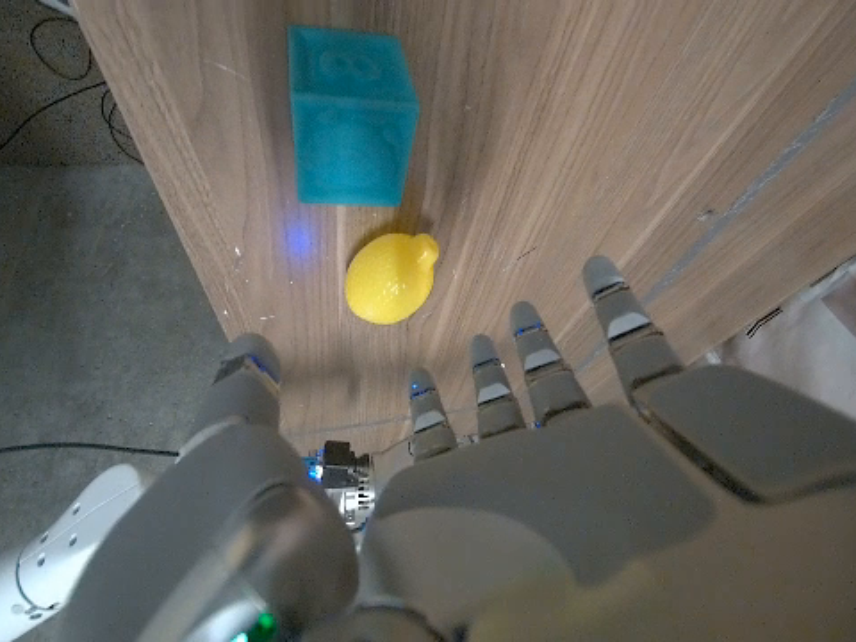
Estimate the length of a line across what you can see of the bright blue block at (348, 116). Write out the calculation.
Actual size ≈ 5.3 cm
Opposite edges: (293, 116), (416, 116)
Size in pixels = 416 - 293 = 123 px
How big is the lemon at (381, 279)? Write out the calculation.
Actual size ≈ 6.5 cm
Opposite edges: (346, 279), (432, 279)
Size in pixels = 432 - 346 = 86 px
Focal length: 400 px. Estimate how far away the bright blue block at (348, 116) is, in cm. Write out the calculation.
Distance from the camera = focal length × actual size / size in pixels = 400 × 5.3 / 123 = 17.2 cm
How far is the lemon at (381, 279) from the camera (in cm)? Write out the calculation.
Distance from the camera = focal length × actual size / size in pixels = 400 × 6.5 / 86 = 30.2 cm
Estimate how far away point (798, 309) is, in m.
0.559
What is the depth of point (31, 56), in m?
0.925
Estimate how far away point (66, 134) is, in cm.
107.0
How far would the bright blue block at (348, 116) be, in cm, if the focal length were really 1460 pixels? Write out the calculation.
Distance from the camera = focal length × actual size / size in pixels = 1460 × 5.3 / 123 = 62.9 cm
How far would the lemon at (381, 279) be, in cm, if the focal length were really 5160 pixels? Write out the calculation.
Distance from the camera = focal length × actual size / size in pixels = 5160 × 6.5 / 86 = 390.0 cm
